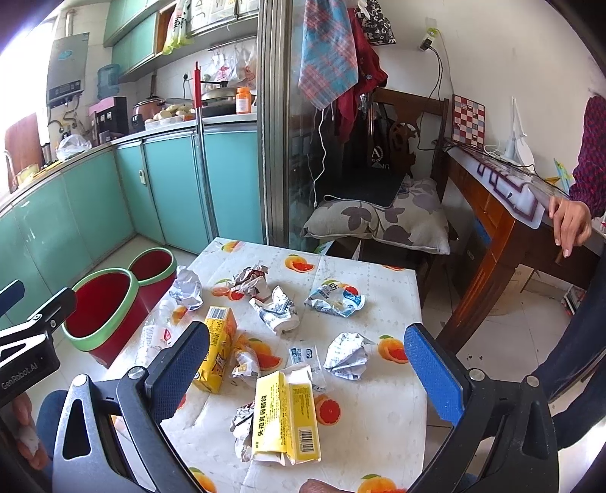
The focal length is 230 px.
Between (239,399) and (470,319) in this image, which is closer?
(239,399)

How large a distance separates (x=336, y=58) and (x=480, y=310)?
0.700 m

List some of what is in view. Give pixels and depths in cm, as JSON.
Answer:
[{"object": "dark bag", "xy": [379, 156], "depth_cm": 106.4}, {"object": "flattened yellow carton", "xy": [288, 413], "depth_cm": 23.4}]

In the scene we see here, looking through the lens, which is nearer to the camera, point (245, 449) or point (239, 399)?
point (245, 449)

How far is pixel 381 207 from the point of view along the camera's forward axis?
0.750 m

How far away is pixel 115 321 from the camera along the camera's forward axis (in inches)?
13.47

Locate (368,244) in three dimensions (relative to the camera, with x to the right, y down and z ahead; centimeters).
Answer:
(26.6, -5.0, 93.5)

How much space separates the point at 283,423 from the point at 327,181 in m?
0.889

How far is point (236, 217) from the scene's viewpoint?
3.273 ft

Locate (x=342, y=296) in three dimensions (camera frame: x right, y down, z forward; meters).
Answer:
(0.081, 0.083, 0.474)

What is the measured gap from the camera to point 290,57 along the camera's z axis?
1.304ft

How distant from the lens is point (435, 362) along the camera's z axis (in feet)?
0.245

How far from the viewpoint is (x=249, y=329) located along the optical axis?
407 millimetres

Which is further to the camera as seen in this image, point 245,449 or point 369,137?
point 369,137

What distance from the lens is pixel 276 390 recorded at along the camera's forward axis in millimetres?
252

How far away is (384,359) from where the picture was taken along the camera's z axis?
0.358 metres

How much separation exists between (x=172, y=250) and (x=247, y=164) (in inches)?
34.55

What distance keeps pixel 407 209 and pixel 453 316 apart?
15.56 inches
